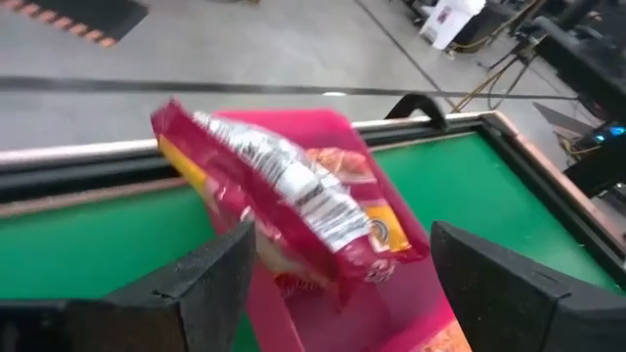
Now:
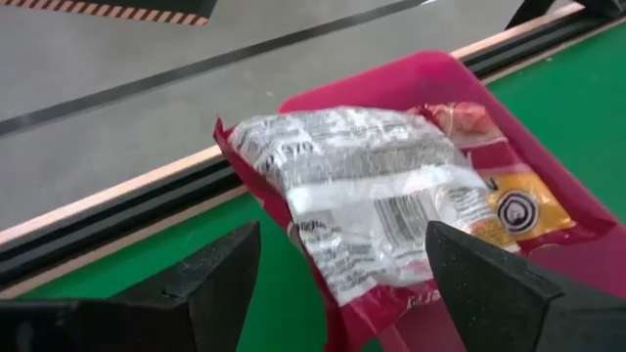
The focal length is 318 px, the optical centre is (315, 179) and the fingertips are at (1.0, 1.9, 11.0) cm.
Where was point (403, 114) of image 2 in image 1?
[305, 151]
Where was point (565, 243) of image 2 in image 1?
[403, 262]
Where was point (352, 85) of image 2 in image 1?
[271, 117]
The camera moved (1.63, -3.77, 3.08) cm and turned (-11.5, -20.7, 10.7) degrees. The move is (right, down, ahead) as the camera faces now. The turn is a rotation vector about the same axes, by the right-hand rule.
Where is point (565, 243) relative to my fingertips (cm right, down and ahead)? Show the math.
Match in image 1: (403, 262)
Lens distortion: small
Corrected for the turn = (403, 262) rotated by (11.5, 20.7, -10.7) degrees = (553, 173)
Parallax in y = 173 - 243 = -70 px
Pixels from centre = 173 - 179 = -6 px
Depth = (focal length × move down - pixels from centre × move ahead) / parallax = (318 × (-3.77) - (-6) × 3.08) / (-70) = (-1198.86 - (-18.48)) / (-70) = -1180.38 / (-70) = 16.9 cm
Right of the camera ≈ 13.5 cm
Down from the camera ≈ 3.5 cm
Offset = (right, down, depth) - fingertips = (13.5, 3.5, 16.9) - (1.0, 1.9, 11.0) = (12.5, 1.6, 5.9) cm
Between the fingers? no
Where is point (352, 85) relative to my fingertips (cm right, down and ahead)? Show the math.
Match in image 1: (271, 117)
Lens distortion: small
Corrected for the turn = (271, 117) rotated by (11.5, 20.7, -10.7) degrees = (370, 45)
Parallax in y = 45 - 85 = -40 px
Pixels from centre = 45 - 179 = -134 px
Depth = (focal length × move down - pixels from centre × move ahead) / parallax = (318 × (-3.77) - (-134) × 3.08) / (-40) = (-1198.86 - (-412.72)) / (-40) = -786.14 / (-40) = 19.7 cm
Right of the camera = (x - centre x) × depth / focal length = (352 - 315) × 19.7 / 318 = 2.3 cm
Down from the camera = (y - centre y) × depth / focal length = (85 - 179) × 19.7 / 318 = -5.8 cm
Offset = (right, down, depth) - fingertips = (2.3, -5.8, 19.7) - (1.0, 1.9, 11.0) = (1.3, -7.7, 8.7) cm
Between the fingers? no
